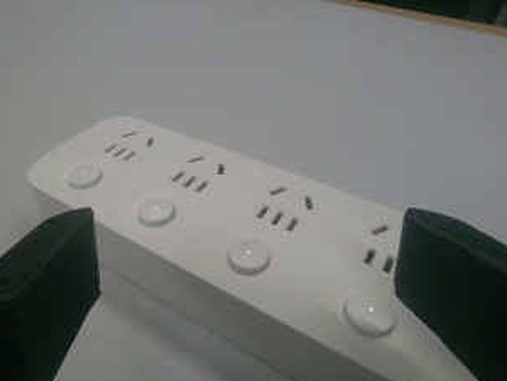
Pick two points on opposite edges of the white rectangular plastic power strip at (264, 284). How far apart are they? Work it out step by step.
True span ≈ 7.3 cm
Edge pixels: (232, 340), (323, 186)
Span in the image = √((323 − 232)² + (340 − 186)²) = 179 px
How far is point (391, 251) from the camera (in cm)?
12.9
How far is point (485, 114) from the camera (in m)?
0.256
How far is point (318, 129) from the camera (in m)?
0.247
